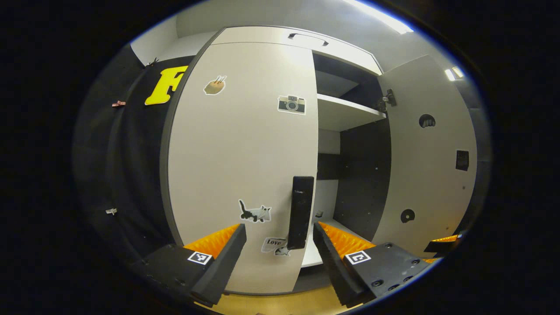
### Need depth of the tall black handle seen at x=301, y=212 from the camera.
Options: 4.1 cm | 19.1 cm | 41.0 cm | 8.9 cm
19.1 cm

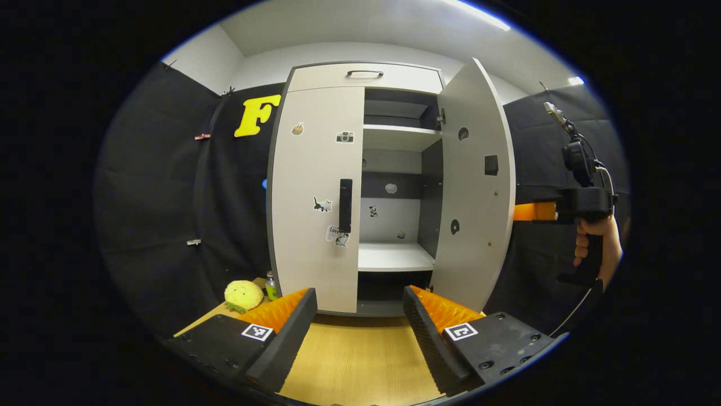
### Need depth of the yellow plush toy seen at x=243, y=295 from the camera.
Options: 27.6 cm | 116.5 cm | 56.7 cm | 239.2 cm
56.7 cm

